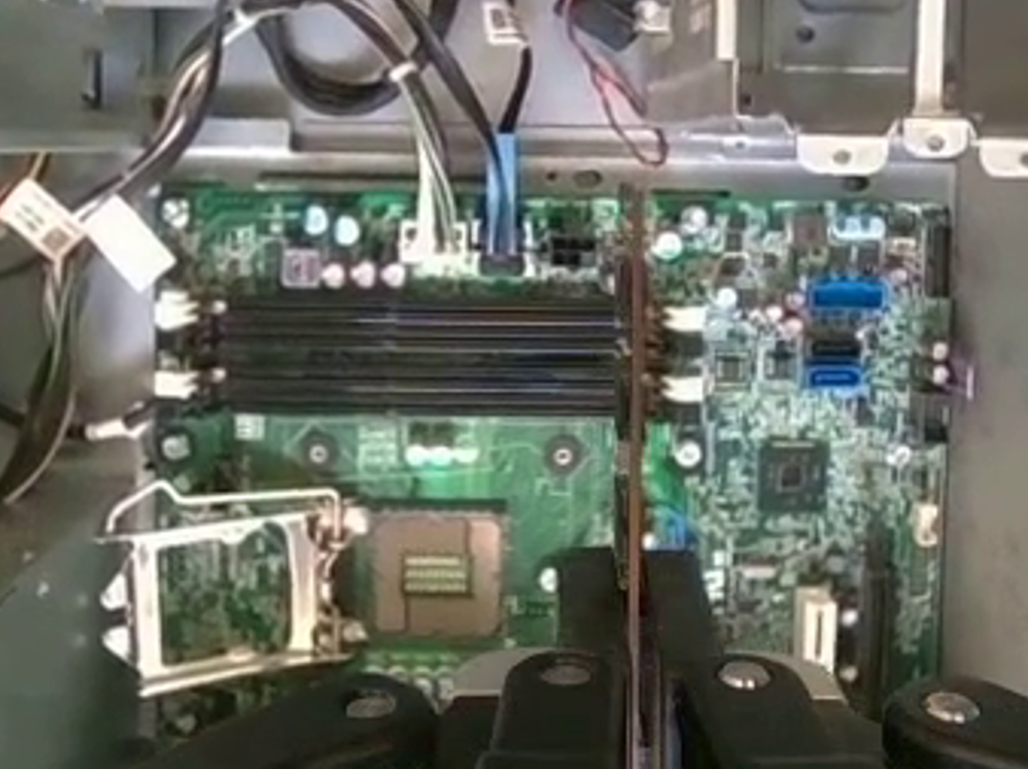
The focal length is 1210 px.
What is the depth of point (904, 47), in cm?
37.9
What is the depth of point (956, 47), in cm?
37.9
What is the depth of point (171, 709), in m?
0.371
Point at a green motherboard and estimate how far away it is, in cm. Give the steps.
Location: (430, 387)
Edge pixels: (160, 437), (944, 451)
Apparent span = sqrt((944 - 160)**2 + (451 - 437)**2) = 784 px
Actual span ~ 24.2 cm
Distance from the camera = focal length * actual span / apparent span = 1210 * 24.2 / 784 = 37.3 cm
